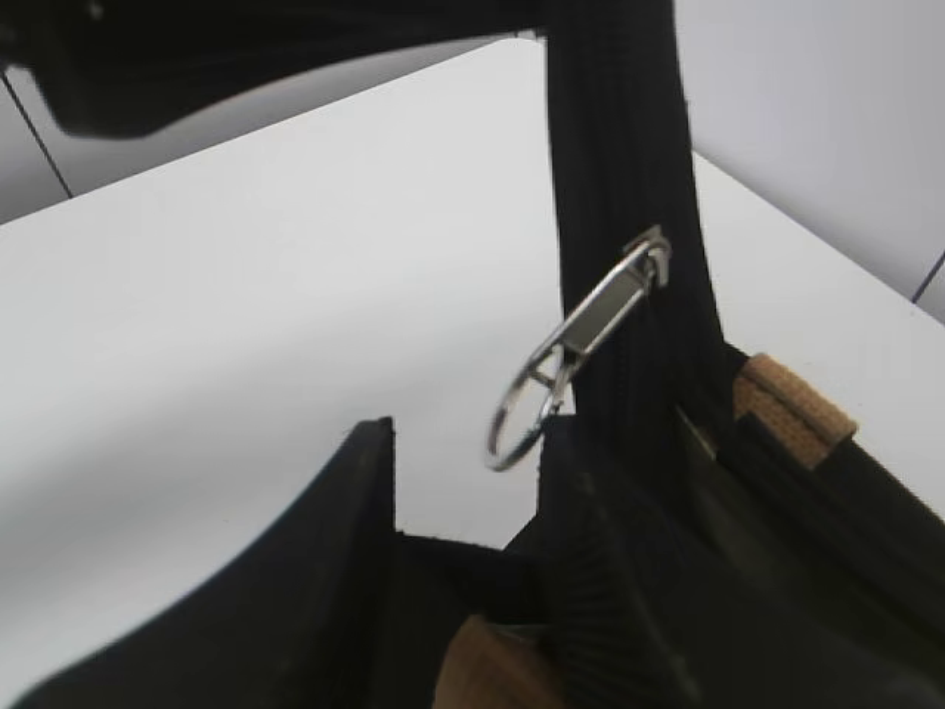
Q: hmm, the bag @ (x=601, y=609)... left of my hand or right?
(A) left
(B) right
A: B
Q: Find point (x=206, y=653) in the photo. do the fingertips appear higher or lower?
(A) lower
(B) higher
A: B
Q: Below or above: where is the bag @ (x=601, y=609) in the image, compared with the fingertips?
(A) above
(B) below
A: B
